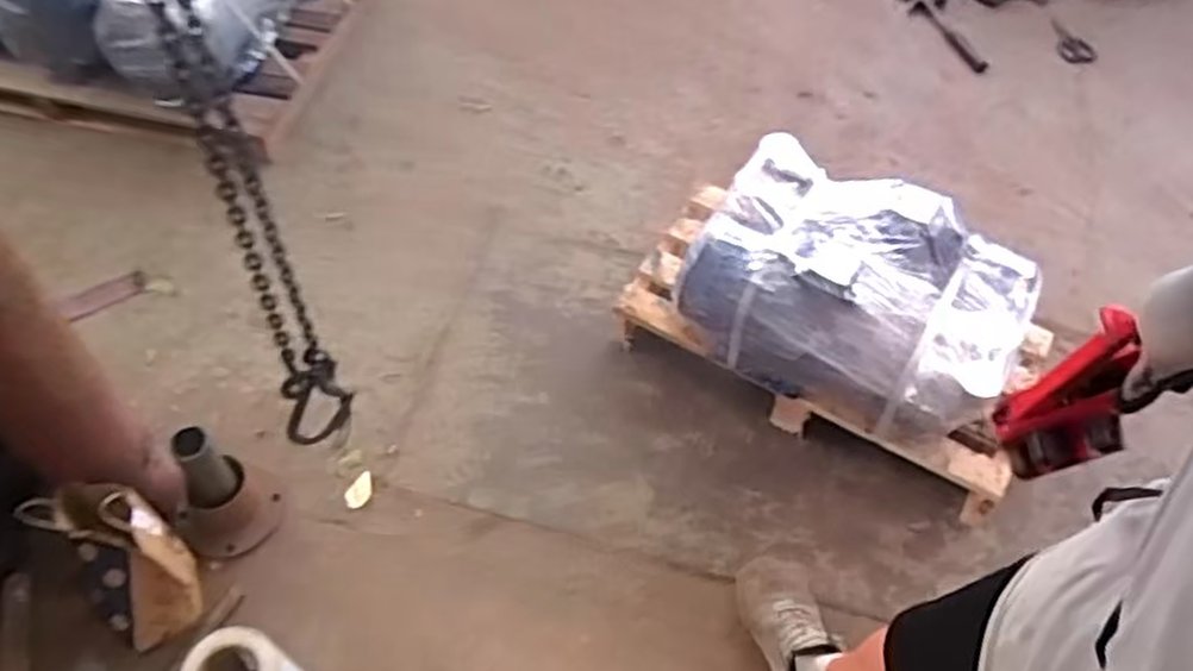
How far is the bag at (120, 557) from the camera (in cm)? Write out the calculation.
Endpoints: (62, 487), (186, 630)
Actual size ≈ 28.3 cm
Size in pixels = √((186 - 62)² + (630 - 487)²) = 189 px
Focal length ≈ 890 px
Distance = focal length × actual size / size in pixels = 890 × 28.3 / 189 = 133.3 cm
